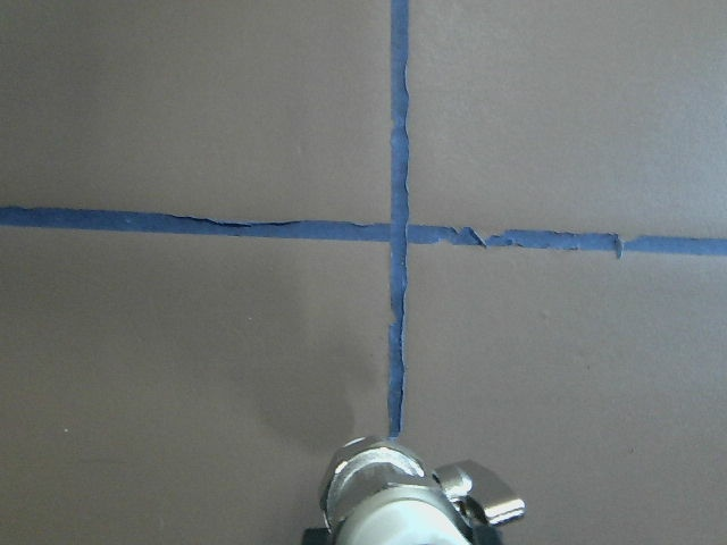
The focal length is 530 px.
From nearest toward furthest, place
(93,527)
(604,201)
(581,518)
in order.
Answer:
1. (93,527)
2. (581,518)
3. (604,201)

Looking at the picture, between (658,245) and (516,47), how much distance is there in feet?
0.459

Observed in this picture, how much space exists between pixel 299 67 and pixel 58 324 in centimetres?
17.7

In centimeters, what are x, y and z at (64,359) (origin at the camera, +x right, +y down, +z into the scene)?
(-14.2, 4.0, 25.0)

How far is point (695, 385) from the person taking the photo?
0.972 feet

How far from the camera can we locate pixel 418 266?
0.280 meters

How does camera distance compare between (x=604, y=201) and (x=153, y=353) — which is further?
(x=604, y=201)

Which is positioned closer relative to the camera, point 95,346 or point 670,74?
point 95,346

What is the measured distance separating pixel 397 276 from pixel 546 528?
0.501 feet

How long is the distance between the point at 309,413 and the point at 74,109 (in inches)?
7.55

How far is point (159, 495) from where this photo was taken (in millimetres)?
249

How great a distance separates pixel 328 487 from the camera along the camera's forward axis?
20.4 cm

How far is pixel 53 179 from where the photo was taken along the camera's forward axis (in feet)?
0.846

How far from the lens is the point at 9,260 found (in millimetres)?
251

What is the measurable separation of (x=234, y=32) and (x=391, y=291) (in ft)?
0.525

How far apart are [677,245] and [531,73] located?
0.130m

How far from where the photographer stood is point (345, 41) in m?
0.288

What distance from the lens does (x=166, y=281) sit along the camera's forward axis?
0.260m

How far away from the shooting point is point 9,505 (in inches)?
9.42

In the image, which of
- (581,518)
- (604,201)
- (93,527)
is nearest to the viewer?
(93,527)

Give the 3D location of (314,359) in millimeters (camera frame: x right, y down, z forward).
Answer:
(-25, 42, 267)

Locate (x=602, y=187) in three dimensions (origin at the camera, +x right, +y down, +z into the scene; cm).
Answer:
(13.6, -5.0, 30.1)
